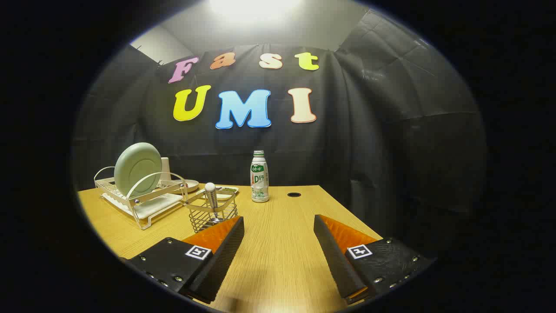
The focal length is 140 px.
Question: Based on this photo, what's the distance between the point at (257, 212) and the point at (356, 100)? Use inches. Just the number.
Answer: 36.5

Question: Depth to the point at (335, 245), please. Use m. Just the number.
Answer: 0.081

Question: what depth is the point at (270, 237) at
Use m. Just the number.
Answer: 0.259

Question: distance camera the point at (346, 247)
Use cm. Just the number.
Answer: 7.7

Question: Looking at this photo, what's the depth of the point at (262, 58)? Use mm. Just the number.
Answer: 841

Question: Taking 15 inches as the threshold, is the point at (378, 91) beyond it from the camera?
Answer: Yep

